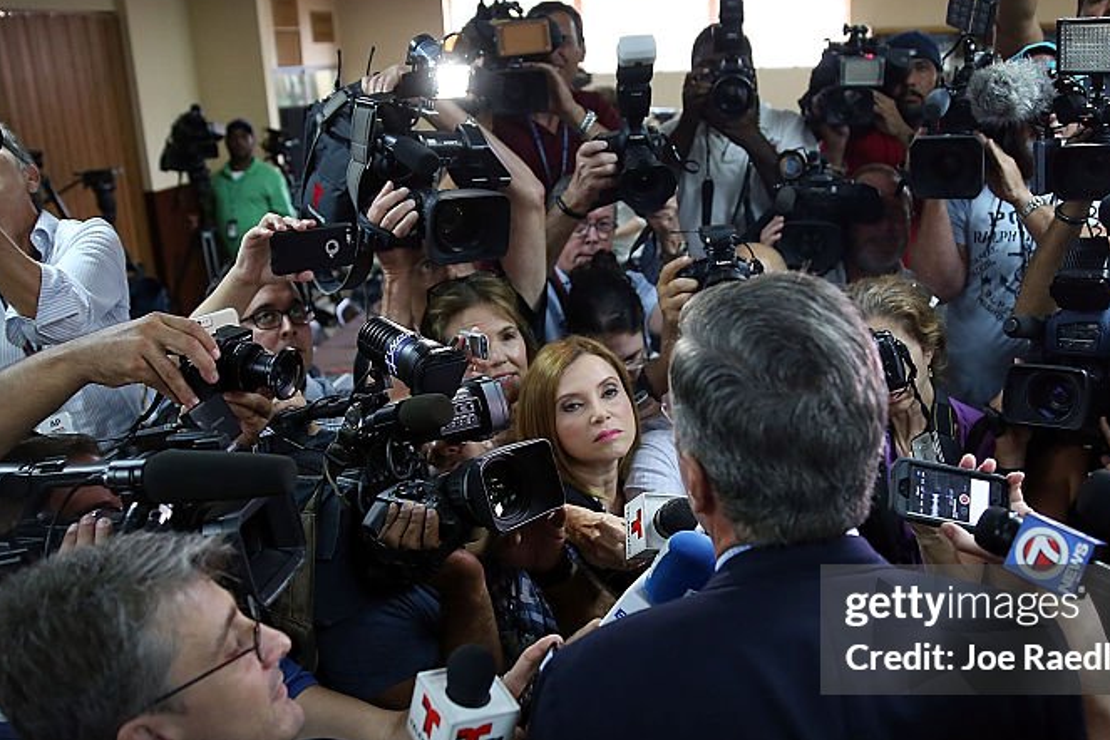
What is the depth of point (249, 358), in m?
1.405
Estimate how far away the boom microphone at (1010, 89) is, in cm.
236.9
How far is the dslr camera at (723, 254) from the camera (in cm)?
225.8
